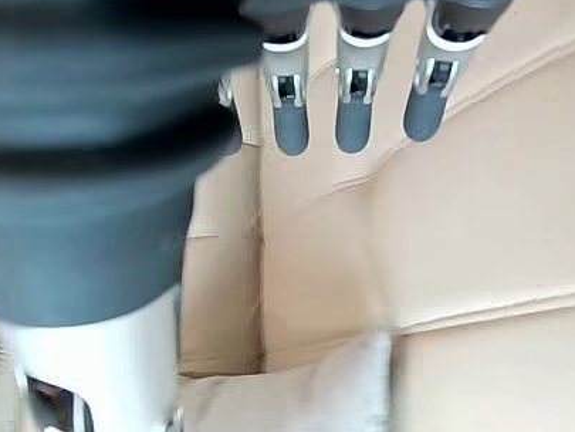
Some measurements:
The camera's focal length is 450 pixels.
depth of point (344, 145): 8 inches
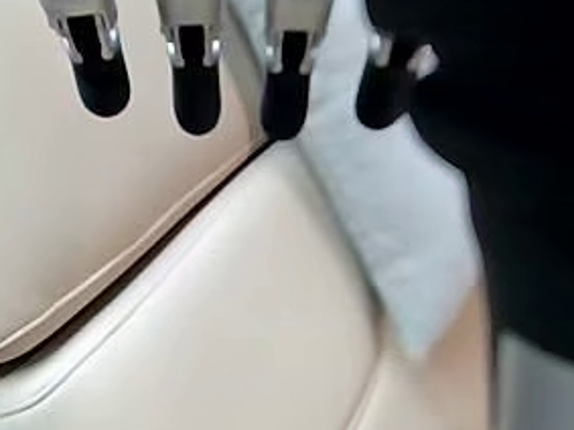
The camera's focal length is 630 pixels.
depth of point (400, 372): 21 inches
